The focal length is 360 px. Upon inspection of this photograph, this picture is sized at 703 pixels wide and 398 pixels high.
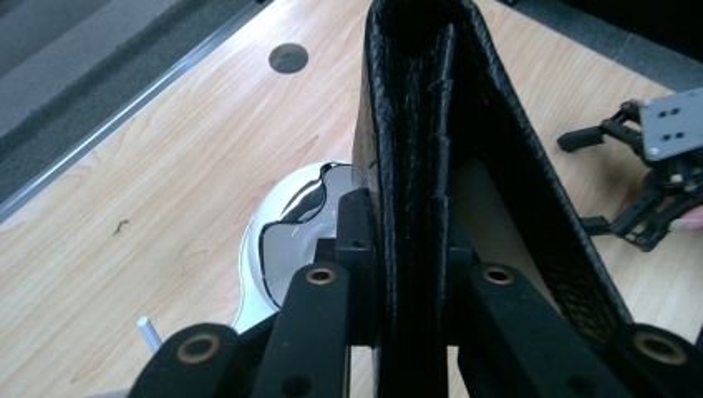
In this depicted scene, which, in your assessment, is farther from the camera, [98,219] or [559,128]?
[559,128]

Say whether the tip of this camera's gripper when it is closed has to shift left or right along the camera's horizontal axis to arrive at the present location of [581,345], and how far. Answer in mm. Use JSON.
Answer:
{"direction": "right", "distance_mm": 25}

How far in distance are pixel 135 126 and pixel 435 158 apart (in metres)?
0.435

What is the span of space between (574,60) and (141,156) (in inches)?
20.80

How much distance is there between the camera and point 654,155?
277 millimetres

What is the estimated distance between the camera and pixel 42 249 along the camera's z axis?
359 mm

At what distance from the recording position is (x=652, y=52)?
126.9 centimetres

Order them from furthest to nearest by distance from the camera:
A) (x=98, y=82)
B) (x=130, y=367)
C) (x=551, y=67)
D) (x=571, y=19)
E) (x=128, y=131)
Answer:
(x=571, y=19) > (x=98, y=82) > (x=551, y=67) > (x=128, y=131) > (x=130, y=367)

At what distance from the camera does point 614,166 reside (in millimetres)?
389

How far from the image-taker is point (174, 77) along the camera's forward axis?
1.184 m

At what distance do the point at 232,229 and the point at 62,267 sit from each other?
170 mm

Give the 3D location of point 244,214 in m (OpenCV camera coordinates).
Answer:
(-0.111, 0.016, 0.372)

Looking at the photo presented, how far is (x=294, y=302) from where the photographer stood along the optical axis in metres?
0.066

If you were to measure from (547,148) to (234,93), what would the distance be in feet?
1.200

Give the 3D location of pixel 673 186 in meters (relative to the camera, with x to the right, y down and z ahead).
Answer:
(0.266, -0.011, 0.295)

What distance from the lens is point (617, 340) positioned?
58mm

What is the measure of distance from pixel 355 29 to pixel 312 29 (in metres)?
0.056

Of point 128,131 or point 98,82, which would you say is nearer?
point 128,131

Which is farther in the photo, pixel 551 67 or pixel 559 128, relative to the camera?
pixel 551 67

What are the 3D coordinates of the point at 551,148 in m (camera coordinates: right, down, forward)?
(0.221, -0.057, 0.398)

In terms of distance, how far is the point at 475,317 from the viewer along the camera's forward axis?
0.070 metres

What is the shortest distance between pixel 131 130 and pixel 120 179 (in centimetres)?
6.3

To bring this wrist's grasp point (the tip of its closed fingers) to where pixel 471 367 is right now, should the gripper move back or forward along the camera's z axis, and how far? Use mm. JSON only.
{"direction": "back", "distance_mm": 42}

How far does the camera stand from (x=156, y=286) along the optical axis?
1.132ft

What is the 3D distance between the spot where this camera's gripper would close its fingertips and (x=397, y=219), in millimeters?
35

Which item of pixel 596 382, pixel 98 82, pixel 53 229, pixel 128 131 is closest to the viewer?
pixel 596 382

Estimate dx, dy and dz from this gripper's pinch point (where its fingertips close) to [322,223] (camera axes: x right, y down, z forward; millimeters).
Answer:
(-30, 9, 135)
